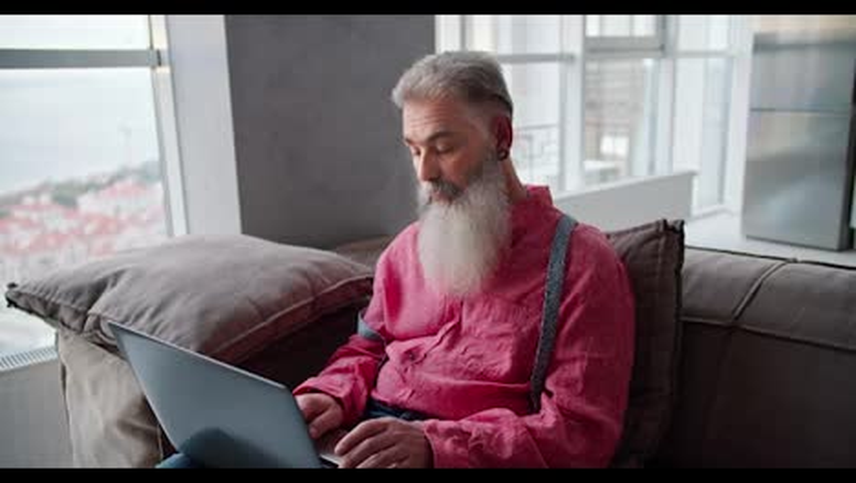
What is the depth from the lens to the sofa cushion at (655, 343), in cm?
126.0
